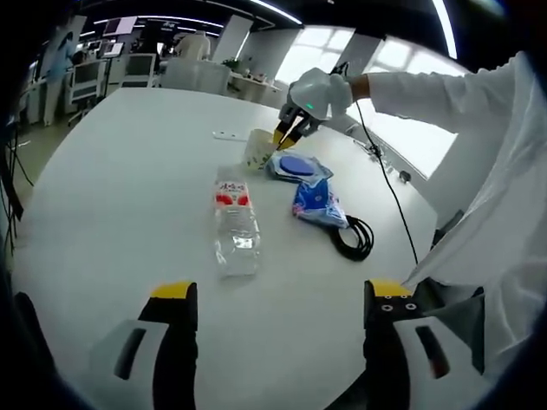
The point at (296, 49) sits 3167 mm from the camera.
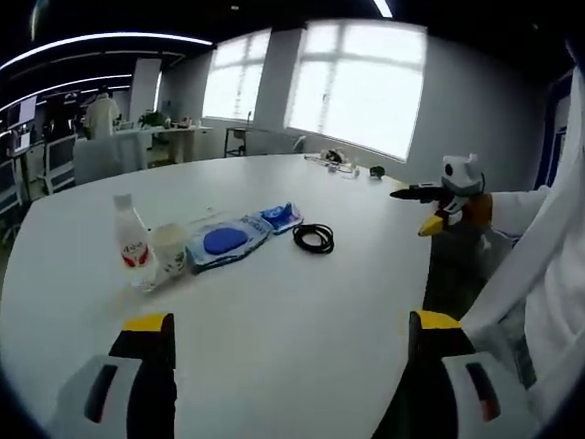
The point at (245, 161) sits 1216 mm from the camera.
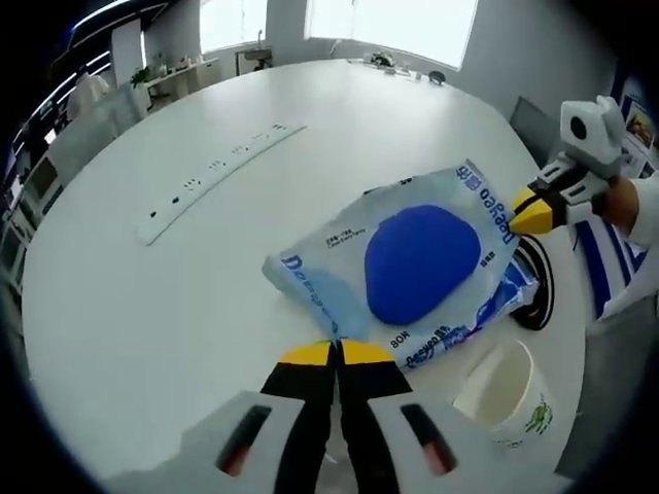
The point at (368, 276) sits 142 mm from the camera.
